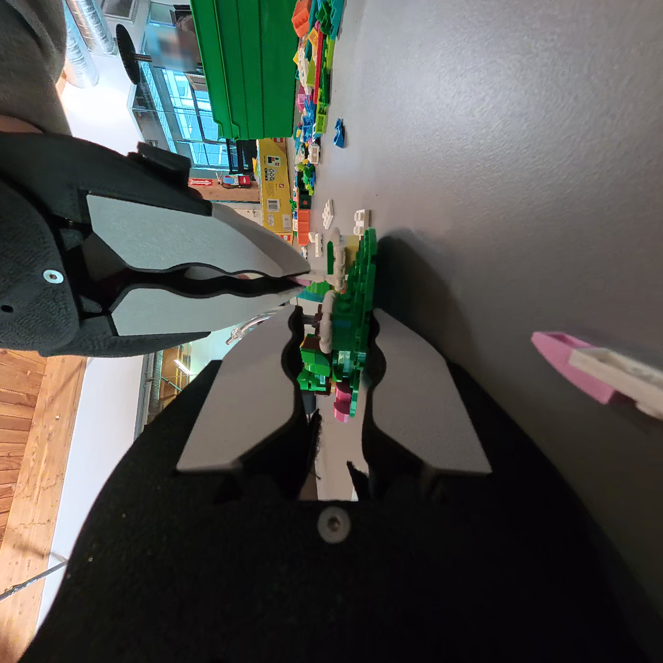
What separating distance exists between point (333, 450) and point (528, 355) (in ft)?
0.896

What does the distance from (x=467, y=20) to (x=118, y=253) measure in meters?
0.143

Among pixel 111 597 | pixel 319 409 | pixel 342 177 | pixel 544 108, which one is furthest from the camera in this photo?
pixel 319 409

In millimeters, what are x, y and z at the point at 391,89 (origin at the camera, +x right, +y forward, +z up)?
(28, 132, 115)

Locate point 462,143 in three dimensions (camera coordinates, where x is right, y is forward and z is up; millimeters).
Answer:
(41, 88, 59)

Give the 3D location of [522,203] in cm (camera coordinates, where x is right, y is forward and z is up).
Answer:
(4.7, 6.9, 3.2)

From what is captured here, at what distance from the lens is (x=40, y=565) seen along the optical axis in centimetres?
274.3

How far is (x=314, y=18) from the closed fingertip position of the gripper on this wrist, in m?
0.268

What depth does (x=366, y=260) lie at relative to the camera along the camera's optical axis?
4.62 inches

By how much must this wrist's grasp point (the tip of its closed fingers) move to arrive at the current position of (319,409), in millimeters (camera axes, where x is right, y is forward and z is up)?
(-18, 243, -117)

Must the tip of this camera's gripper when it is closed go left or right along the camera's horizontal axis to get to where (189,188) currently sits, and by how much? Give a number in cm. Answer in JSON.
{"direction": "left", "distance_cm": 6.1}

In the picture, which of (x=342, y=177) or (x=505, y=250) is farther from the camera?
(x=342, y=177)

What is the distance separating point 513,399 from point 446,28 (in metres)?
0.121

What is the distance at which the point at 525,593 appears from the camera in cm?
4.2

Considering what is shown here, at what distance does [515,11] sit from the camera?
0.068 m

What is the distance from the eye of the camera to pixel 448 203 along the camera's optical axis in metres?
0.096

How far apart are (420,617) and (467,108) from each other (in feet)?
0.399

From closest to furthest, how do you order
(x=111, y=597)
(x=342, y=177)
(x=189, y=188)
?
(x=111, y=597)
(x=189, y=188)
(x=342, y=177)

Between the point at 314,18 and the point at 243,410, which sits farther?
the point at 314,18

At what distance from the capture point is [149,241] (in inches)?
4.41

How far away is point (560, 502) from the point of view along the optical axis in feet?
0.185

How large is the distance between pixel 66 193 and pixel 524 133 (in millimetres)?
141

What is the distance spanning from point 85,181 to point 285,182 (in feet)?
1.869

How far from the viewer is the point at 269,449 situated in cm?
6.7

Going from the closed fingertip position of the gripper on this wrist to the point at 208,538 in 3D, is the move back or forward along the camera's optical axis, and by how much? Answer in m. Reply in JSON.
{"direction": "back", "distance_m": 0.096}

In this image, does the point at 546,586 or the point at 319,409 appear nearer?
the point at 546,586

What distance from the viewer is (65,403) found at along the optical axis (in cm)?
330.6
